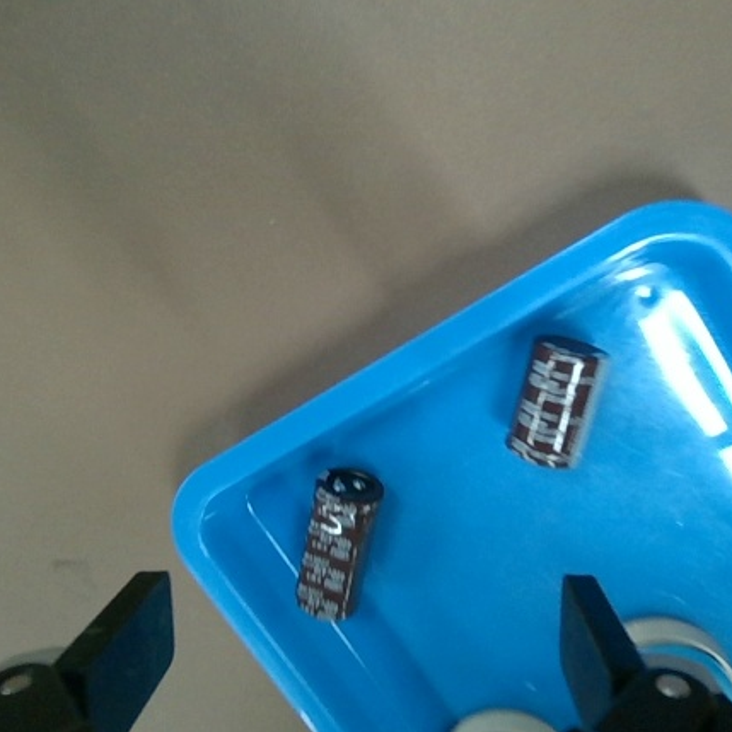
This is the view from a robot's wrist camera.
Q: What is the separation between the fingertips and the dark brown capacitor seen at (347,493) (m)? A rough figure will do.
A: The gap is 0.11 meters.
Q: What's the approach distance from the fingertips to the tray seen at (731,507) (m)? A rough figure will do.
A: That'd be 0.11 meters.
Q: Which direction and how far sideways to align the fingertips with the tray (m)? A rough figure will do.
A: Looks like 0.15 meters right.
